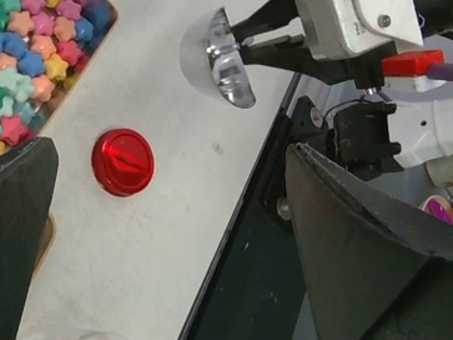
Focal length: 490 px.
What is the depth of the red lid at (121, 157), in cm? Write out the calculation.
Real size ≈ 6.1 cm
Endpoints: (112, 130), (133, 193)
Apparent size = √((133 − 112)² + (193 − 130)²) = 66 px
Depth = focal length × real size ÷ apparent size = 490 × 6.1 ÷ 66 = 45.3 cm
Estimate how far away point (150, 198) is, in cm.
48.4
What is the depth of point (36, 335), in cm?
37.6
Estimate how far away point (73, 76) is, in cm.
42.8
